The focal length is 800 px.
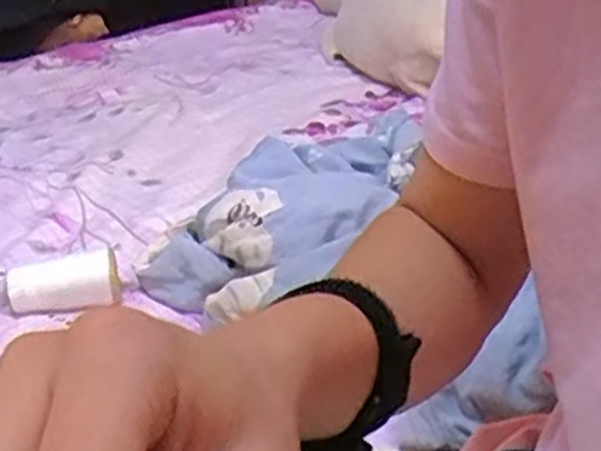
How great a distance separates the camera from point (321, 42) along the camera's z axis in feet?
5.66

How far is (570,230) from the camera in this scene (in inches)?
12.95

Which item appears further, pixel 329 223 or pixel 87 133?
pixel 87 133

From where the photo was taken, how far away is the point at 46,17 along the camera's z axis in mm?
2262

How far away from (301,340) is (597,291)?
0.418 ft

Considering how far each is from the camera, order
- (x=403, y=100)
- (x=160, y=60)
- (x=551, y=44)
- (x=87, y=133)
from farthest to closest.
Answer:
(x=160, y=60) > (x=403, y=100) > (x=87, y=133) > (x=551, y=44)

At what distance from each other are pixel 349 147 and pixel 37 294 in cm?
38.9

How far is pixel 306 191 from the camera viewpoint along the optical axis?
0.81 meters

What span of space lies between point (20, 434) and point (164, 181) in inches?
36.75

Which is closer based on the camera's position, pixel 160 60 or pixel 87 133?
pixel 87 133

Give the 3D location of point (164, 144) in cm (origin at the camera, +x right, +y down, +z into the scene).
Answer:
(-20.5, -12.2, 120.2)

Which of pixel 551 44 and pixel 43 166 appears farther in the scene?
pixel 43 166

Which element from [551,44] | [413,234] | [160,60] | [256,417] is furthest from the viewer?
[160,60]

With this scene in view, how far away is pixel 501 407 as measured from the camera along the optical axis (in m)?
0.58

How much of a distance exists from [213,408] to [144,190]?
890 millimetres

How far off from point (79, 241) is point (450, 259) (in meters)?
0.61

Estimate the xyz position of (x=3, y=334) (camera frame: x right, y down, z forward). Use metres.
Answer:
(-0.291, 0.107, 0.771)

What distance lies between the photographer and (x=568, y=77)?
31.6cm

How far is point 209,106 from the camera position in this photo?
1392 mm

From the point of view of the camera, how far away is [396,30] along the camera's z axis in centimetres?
132.3

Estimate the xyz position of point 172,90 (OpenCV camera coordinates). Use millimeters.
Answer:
(-233, -245, 1442)

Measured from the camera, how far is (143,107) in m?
1.36

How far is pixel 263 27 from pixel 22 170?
2.782 feet
